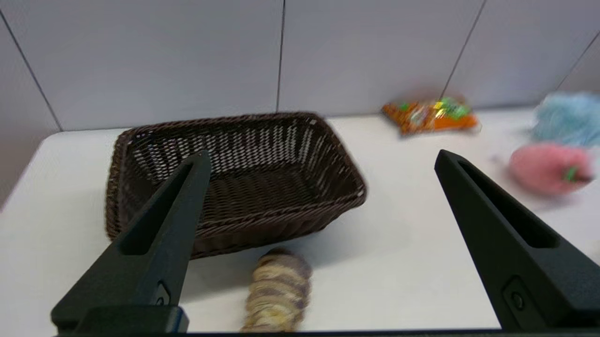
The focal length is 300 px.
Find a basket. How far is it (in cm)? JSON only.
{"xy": [286, 179], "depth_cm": 50.7}
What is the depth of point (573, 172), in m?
0.500
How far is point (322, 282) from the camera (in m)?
0.391
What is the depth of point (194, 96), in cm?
57.2
